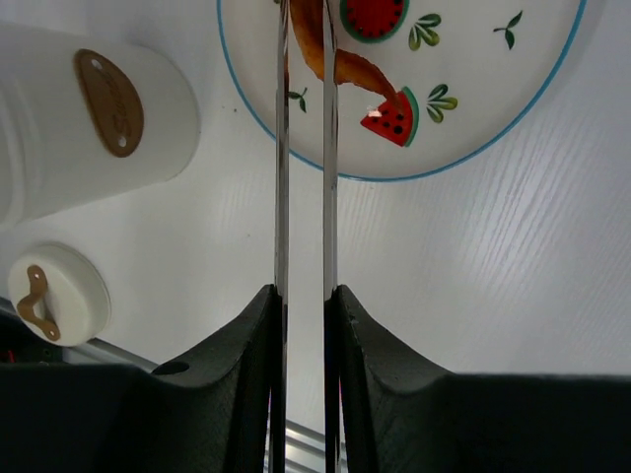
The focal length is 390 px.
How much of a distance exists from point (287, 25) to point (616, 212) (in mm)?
234

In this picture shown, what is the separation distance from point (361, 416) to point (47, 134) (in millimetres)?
190

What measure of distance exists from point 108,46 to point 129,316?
25.4 cm

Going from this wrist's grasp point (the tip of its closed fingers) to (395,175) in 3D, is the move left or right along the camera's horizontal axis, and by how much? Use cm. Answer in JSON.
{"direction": "right", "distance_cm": 5.6}

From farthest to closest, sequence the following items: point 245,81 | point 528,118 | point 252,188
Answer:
point 252,188 → point 245,81 → point 528,118

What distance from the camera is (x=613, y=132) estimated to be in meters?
0.221

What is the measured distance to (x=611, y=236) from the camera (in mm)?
239

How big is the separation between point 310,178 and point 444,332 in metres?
0.154

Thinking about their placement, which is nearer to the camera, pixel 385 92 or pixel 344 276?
pixel 385 92

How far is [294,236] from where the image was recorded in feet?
0.990

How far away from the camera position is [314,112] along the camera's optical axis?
259 millimetres

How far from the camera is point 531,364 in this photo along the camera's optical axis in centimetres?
28.2

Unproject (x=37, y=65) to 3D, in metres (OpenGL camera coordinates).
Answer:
(-0.130, 0.082, -0.179)

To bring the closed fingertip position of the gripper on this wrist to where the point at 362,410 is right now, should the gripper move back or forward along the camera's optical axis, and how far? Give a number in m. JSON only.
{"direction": "back", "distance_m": 0.078}

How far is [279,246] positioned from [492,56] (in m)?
0.189

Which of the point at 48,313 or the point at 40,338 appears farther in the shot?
the point at 40,338

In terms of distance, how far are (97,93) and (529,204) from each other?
26.4cm

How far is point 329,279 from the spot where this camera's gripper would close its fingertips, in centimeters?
14.6

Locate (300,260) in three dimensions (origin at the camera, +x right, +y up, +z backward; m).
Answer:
(-0.012, -0.017, -0.308)

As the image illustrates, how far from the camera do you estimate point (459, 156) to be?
9.32 inches

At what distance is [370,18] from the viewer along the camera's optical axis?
0.231 meters

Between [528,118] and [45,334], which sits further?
[45,334]

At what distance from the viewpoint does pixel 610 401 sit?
0.107 feet

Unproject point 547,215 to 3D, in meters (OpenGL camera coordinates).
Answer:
(0.149, 0.016, -0.245)

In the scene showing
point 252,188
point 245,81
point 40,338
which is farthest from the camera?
point 40,338

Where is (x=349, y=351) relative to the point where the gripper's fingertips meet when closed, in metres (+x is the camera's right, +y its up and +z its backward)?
(0.012, -0.007, 0.054)

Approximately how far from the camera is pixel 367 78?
0.224m
